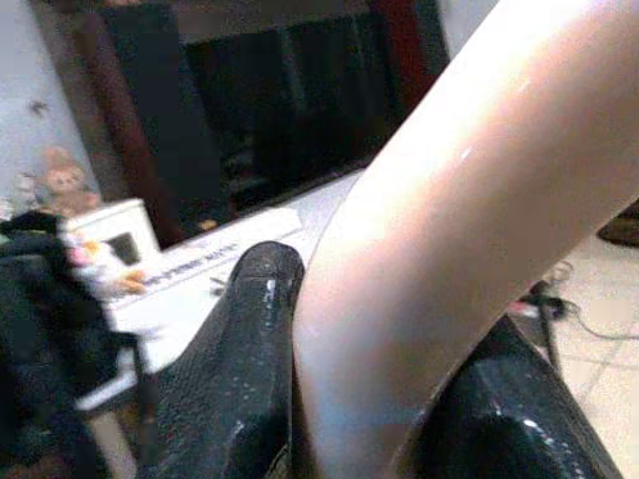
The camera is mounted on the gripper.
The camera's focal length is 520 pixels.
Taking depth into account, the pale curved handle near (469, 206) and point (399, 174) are 0.9 cm apart.
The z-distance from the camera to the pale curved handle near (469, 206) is 5.7 cm.
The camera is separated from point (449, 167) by 5.7 cm.
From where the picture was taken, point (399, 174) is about 6.1 cm away.
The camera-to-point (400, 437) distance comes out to 6.6 cm.
